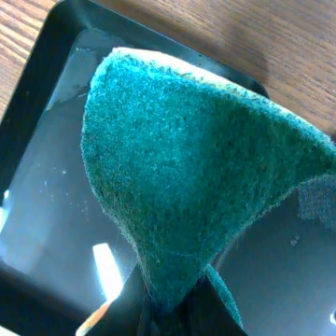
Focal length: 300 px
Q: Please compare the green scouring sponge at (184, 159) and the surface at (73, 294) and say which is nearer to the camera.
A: green scouring sponge at (184, 159)
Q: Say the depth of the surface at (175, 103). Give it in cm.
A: 7.0
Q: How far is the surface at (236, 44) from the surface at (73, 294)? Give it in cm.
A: 27.8
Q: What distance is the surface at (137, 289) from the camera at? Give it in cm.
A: 7.2
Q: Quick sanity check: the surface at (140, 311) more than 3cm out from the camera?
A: Yes.
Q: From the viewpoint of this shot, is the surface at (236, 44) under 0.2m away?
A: No.
